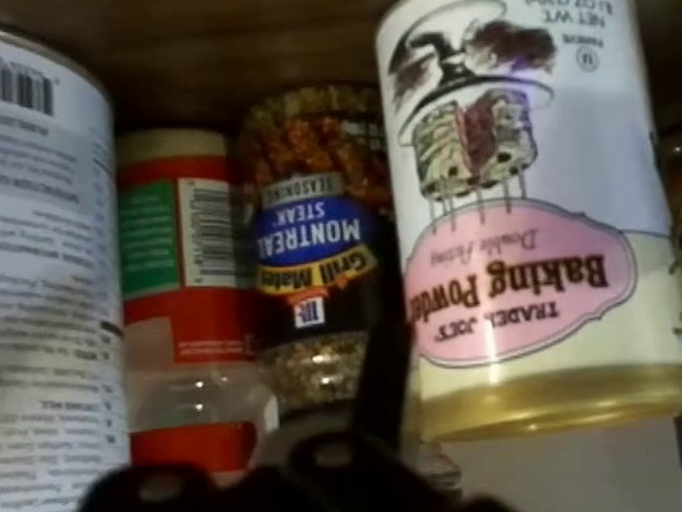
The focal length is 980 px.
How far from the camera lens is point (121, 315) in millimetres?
258

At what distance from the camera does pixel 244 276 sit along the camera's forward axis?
0.933 feet

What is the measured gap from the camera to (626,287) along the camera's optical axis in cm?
19.7

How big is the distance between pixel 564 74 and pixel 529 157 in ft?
0.068

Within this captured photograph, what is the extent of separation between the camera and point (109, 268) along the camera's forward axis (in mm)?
249

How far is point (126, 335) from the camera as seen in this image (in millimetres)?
277

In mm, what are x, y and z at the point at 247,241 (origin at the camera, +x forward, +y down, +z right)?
(278, -4, -25)

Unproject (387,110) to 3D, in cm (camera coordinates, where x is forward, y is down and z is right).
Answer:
(23.5, -3.5, 1.1)

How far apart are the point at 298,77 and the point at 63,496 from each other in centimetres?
11.9

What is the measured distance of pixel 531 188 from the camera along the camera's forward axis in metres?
0.202

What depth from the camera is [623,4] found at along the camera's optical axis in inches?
8.75

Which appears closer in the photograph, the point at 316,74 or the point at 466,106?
the point at 466,106

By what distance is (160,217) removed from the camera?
0.926 ft

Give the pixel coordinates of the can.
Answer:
(541, 188)

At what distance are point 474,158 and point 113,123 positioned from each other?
0.106 m

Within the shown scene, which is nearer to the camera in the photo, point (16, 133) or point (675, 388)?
point (675, 388)

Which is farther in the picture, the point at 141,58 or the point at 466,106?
the point at 141,58

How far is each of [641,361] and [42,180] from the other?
137 mm
